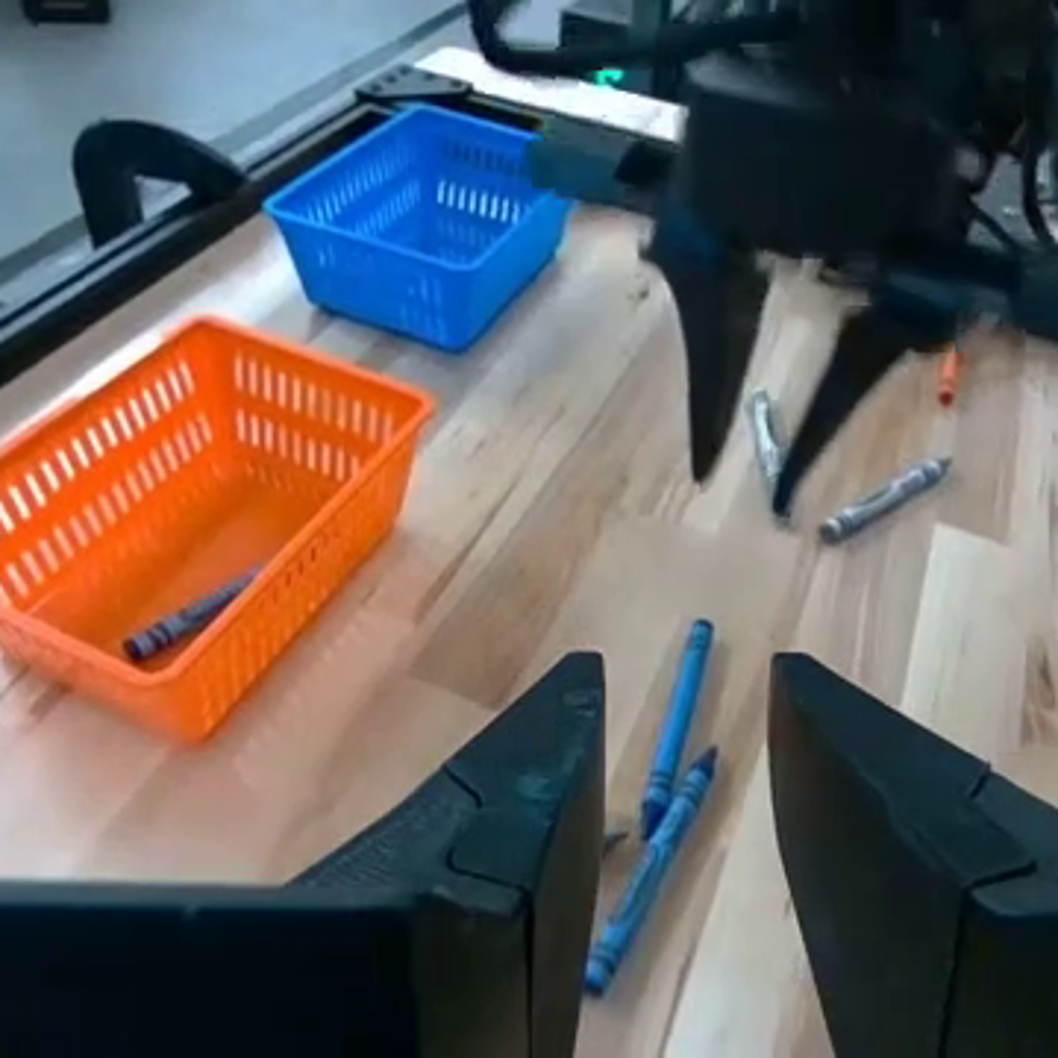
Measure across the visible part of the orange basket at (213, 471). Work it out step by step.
Real span ≈ 11.5 cm
Edge pixels: (72, 405), (311, 618)
Span in pixels = √((311 − 72)² + (618 − 405)²) = 320 px
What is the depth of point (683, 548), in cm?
40.0
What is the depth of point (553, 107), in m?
0.683
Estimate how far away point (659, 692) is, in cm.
34.7
